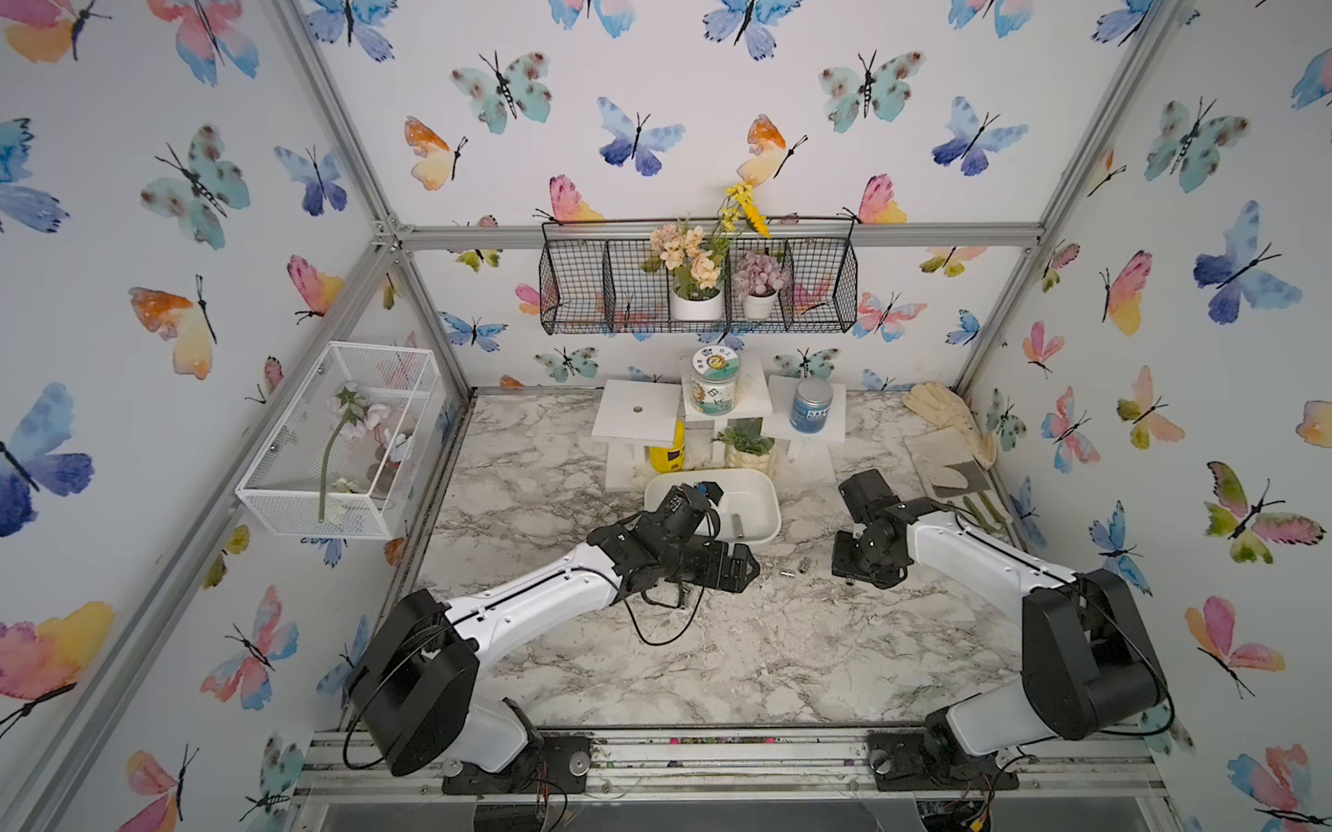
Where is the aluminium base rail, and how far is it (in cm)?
(838, 757), 76.7 cm
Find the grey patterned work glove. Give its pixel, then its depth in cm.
(945, 459), 110.7 cm
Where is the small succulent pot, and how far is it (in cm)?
(743, 451), 100.0 cm
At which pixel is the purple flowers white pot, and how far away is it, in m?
(757, 279), 0.912 m
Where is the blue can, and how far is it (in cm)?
(813, 397), 89.9 cm
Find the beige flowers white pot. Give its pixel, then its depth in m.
(694, 292), 0.951 m
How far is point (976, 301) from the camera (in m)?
1.085
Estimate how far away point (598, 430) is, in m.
0.959
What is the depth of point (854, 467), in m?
1.098
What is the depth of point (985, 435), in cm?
118.8
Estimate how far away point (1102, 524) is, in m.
0.847
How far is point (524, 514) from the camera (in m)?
1.030
